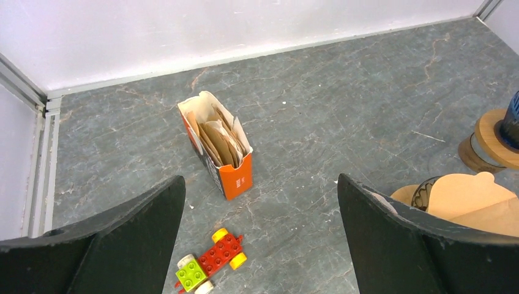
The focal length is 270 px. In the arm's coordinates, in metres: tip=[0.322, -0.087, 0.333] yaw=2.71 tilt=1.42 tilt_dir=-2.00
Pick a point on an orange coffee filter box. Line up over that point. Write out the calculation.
Orange coffee filter box: pixel (222, 147)
Spot straight below the gripper: (258, 261)
Gap right in the picture ≈ -0.057 m
Gap up in the picture ≈ 0.149 m
Picture right, in the arm's axes = (cos(yaw), sin(yaw)) = (cos(2.71), sin(2.71)) = (-0.908, 0.418)
Picture up, in the arm's axes = (-sin(yaw), cos(yaw)) = (-0.418, -0.908)
Move = gap right × picture right + gap up × picture up = -0.057 × (-0.908, 0.418) + 0.149 × (-0.418, -0.908) = (-0.011, -0.159) m
Target = tip + move = (0.322, -0.087) + (-0.011, -0.159) = (0.311, -0.246) m
Length of the move = √((-0.011)² + (-0.159)²) = 0.159 m
Lined up before the move (within 0.02 m)? 0.159 ≥ 0.02, so no
